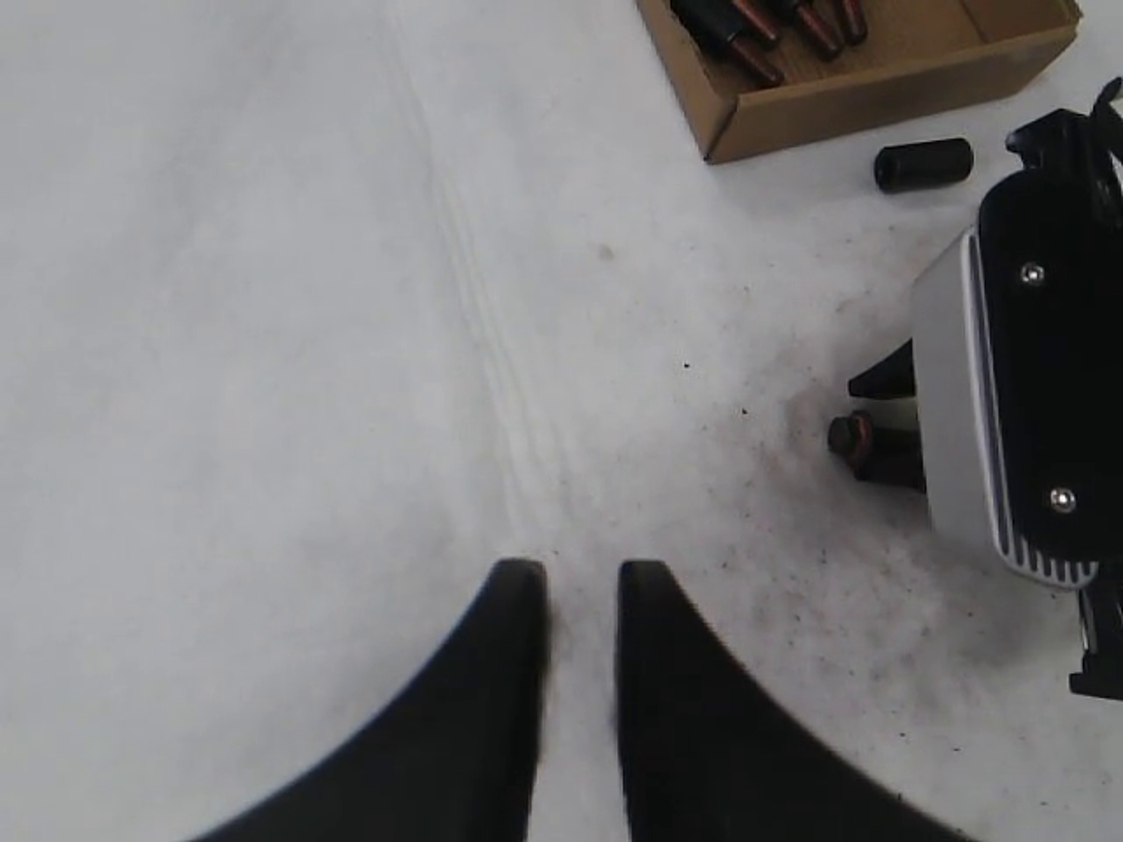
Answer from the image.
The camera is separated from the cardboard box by 34.6cm.
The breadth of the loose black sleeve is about 1.9cm.
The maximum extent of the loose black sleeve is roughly 3.8cm.
